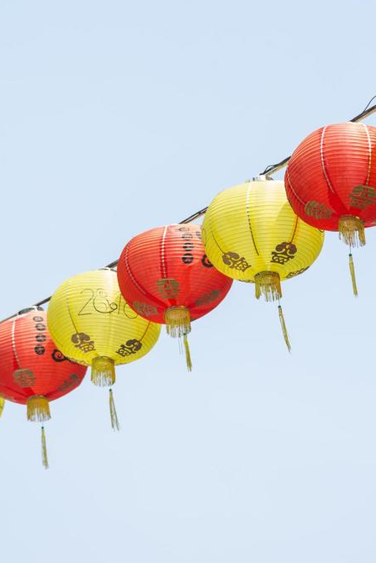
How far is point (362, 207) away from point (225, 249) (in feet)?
3.45

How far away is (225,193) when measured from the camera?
11.5 m

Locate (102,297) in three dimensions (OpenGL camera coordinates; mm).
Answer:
(-650, -118, -12337)

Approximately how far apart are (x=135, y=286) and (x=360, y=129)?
204 cm

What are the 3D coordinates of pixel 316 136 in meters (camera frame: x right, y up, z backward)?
(0.87, 0.98, -11.01)

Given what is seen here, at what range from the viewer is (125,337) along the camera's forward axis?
40.6ft

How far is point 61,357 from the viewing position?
41.8ft

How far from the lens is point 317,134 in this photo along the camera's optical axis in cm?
1102

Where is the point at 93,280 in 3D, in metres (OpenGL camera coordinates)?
(-0.72, 0.01, -12.39)

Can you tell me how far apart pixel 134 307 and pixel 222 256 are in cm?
88

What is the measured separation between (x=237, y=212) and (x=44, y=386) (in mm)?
2395

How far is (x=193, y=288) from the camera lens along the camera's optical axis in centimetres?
1185

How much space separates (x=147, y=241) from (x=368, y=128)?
1871mm

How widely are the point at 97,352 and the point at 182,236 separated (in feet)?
3.89

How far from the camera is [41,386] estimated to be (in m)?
12.7

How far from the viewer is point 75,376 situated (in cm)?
1292

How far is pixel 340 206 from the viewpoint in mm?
10927

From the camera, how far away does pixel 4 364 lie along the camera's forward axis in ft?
41.5
